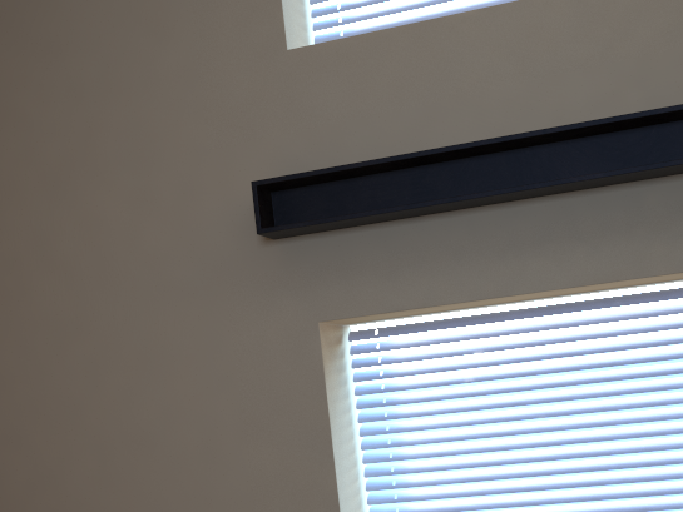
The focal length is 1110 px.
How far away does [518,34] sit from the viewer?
4.44m

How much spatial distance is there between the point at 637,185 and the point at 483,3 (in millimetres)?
1128

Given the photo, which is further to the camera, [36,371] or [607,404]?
[36,371]

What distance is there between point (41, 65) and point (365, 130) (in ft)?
5.05

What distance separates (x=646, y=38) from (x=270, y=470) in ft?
7.36

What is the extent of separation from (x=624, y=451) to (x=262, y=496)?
1497 mm

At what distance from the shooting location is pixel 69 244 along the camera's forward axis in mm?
4906

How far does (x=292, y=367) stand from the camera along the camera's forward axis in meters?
4.57

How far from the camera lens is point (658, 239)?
4215mm

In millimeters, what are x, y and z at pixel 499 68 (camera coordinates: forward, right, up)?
(4446, 616, 729)

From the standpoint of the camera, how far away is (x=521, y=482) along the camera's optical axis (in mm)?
4627

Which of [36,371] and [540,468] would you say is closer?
[540,468]

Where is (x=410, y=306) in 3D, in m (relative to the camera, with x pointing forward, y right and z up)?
(4.45, 0.28, -0.20)

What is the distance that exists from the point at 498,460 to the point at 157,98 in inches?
83.7

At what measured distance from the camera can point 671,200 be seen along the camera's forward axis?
13.8 feet

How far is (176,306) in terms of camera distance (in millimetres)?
4736

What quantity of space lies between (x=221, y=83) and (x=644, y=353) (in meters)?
2.09

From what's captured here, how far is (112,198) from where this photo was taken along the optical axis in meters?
4.87

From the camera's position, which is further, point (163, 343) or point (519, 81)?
point (163, 343)

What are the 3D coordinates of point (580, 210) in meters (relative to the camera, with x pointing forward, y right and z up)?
(4.30, 0.91, 0.17)

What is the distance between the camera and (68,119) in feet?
16.3
